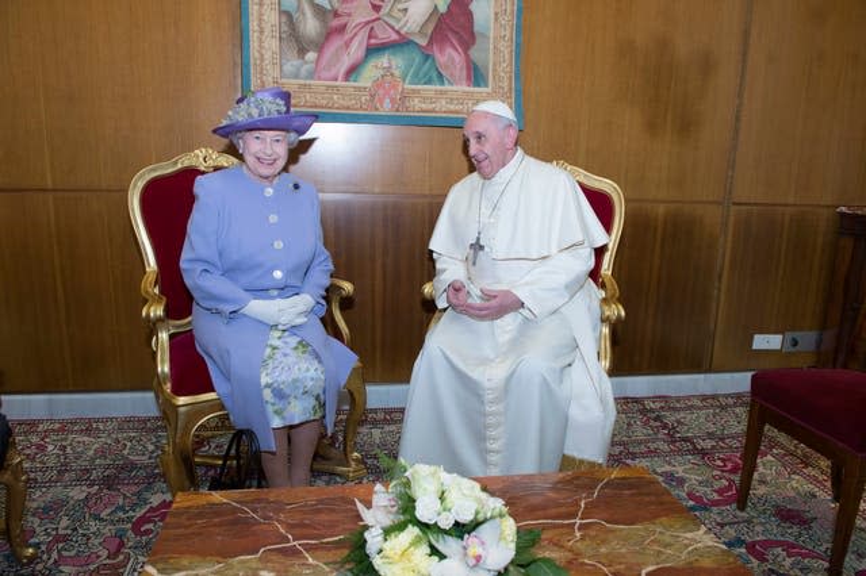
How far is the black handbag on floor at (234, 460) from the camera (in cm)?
255.9
